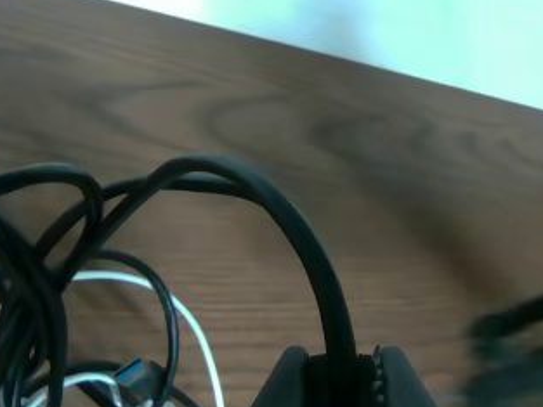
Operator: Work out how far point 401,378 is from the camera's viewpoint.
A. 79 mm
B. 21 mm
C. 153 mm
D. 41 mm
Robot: A. 79 mm
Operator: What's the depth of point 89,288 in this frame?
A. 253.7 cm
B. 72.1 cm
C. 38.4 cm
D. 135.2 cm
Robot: C. 38.4 cm
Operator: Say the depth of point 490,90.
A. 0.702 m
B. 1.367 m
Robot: A. 0.702 m
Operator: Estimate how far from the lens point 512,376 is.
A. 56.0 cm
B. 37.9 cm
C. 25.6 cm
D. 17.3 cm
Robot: D. 17.3 cm
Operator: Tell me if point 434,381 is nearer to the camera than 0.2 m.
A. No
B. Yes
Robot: A. No
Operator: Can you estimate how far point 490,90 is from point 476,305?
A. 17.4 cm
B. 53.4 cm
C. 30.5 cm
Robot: C. 30.5 cm
